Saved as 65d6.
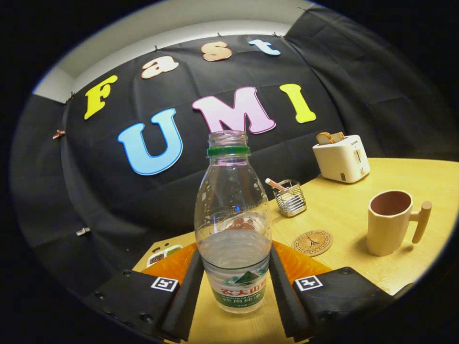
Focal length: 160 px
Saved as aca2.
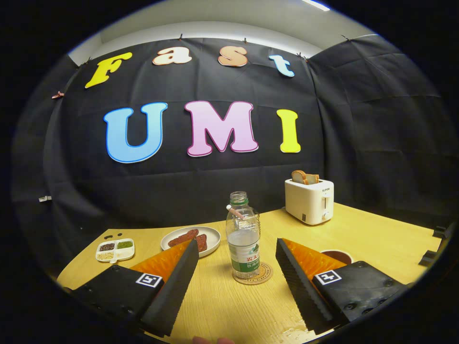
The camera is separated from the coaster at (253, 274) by 0.256 m.
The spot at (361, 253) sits 0.230 m from the camera.
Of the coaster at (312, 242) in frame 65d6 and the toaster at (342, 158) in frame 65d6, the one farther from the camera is the toaster.
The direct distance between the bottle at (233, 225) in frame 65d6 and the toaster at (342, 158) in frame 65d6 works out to 0.490 m.
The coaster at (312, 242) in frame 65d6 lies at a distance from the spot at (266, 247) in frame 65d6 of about 0.243 m.
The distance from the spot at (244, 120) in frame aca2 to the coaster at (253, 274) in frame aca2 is 0.707 m.
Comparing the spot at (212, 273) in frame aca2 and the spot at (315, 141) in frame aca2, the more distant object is the spot at (315, 141) in frame aca2.
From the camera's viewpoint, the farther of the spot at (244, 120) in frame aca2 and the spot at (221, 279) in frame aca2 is the spot at (244, 120) in frame aca2.
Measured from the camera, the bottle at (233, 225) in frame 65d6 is 0.095 m away.
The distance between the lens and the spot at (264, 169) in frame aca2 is 0.757 m.
